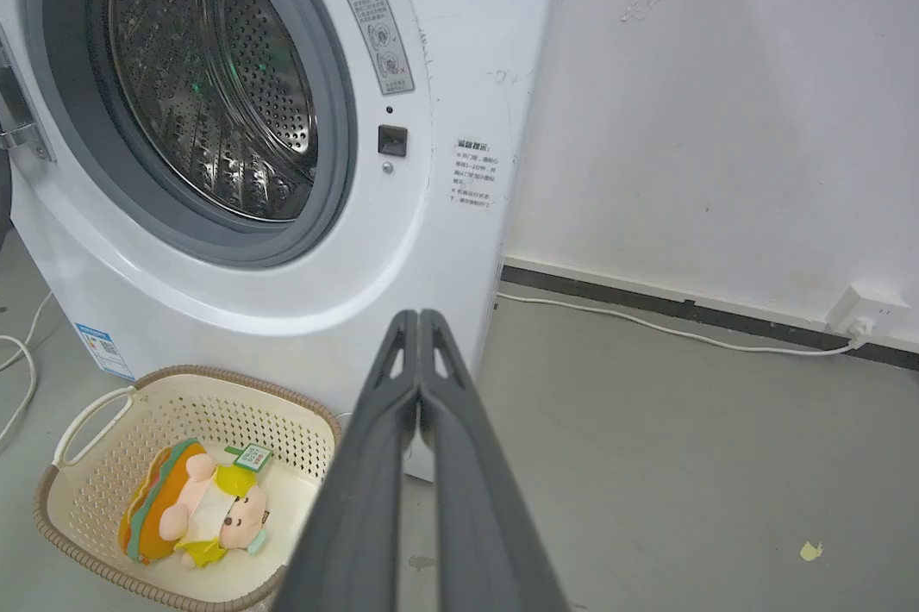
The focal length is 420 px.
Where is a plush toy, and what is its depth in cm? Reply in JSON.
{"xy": [197, 514], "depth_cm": 48.6}
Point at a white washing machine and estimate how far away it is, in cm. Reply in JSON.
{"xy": [259, 139], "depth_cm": 44.8}
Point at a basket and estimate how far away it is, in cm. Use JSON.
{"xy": [205, 403], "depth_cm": 58.2}
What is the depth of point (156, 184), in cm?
49.8
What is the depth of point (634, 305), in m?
0.901
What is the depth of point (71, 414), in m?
0.665
